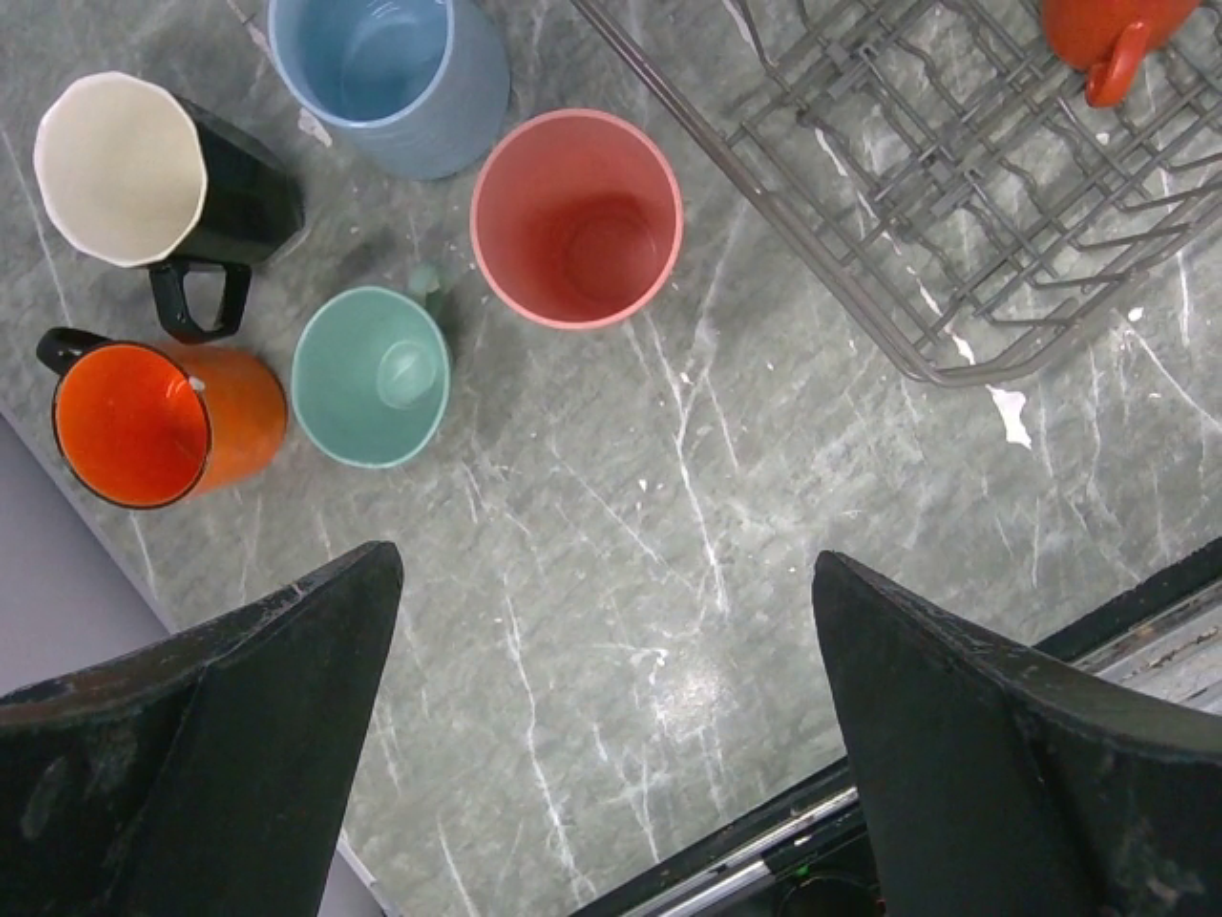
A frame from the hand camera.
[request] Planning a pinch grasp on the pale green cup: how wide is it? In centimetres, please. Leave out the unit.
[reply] 9.1
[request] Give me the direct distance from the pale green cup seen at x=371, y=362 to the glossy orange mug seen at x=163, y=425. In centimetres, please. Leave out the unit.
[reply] 13.8
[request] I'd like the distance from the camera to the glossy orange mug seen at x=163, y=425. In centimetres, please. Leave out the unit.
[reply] 45.4
